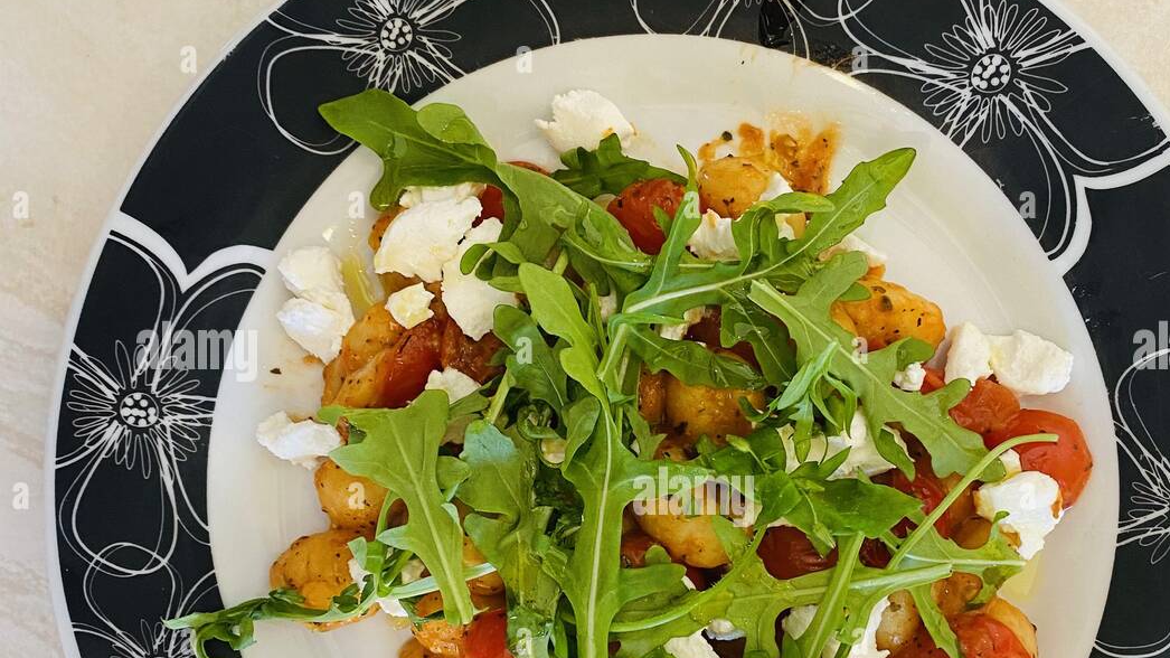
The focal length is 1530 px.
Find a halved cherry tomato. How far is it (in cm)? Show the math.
Pixel: (1050, 453)
Endpoints: (1012, 419), (1087, 480)
Span in the image = √((1087 - 1012)² + (480 - 419)²) = 97 px
Real span ≈ 2.1 cm
Depth = focal length × real span / span in the image = 1530 × 2.1 / 97 = 33.1 cm
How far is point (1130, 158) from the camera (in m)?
0.34
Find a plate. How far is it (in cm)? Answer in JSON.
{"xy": [959, 229], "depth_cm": 34.3}
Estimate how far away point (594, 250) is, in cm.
31.0
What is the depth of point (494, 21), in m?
0.33
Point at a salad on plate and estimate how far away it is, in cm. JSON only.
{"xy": [661, 508], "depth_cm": 32.0}
